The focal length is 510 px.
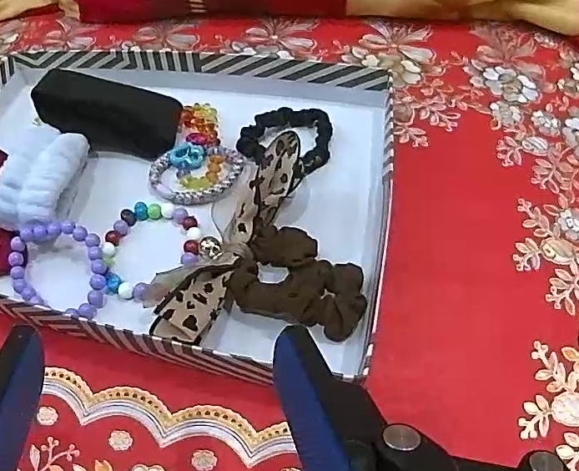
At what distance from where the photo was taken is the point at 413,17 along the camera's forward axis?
449 mm

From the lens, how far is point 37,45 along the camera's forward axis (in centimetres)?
45.7

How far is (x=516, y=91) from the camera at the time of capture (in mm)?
397

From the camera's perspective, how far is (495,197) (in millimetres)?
335

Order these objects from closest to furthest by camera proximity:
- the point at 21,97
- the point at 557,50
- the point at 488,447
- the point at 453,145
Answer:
the point at 488,447, the point at 453,145, the point at 21,97, the point at 557,50

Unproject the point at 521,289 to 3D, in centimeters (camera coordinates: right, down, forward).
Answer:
(14.5, 3.3, 29.4)

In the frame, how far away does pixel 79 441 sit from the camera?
0.790 ft

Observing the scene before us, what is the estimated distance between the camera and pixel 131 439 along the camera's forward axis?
24.3cm

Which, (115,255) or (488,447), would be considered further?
(115,255)

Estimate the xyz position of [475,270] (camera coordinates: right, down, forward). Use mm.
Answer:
(116, 22, 303)

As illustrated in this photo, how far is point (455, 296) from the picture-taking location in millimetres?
293

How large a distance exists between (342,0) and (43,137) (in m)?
0.289

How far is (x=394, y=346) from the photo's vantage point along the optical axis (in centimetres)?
27.5

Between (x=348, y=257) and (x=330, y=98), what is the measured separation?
13.6 centimetres

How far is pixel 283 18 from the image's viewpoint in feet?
1.504

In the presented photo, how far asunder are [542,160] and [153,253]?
288 millimetres

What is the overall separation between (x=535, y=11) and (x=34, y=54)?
0.477m

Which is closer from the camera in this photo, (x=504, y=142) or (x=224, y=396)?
(x=224, y=396)

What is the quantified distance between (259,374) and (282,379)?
0.127m

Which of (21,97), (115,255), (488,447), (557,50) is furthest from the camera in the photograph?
(557,50)

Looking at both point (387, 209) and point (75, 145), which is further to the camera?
point (75, 145)

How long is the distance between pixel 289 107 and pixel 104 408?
0.250m

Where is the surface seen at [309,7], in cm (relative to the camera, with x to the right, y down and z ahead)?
(2.7, -20.7, 44.4)
